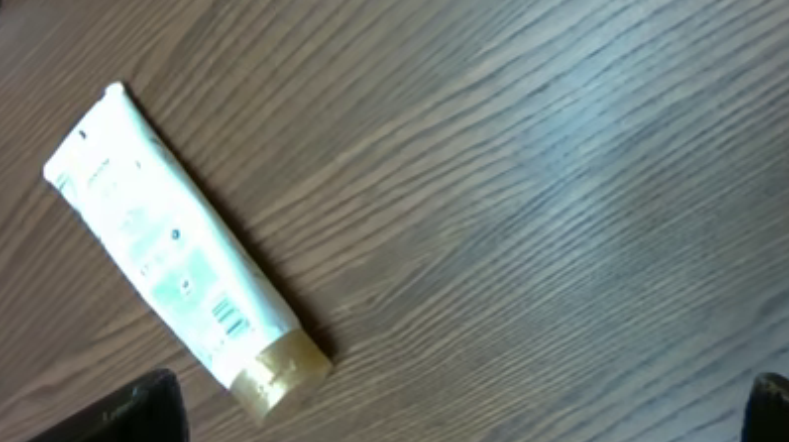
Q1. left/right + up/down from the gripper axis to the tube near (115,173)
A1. left: 0.199 m, down: 0.082 m

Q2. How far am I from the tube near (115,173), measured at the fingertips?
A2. 0.337 m

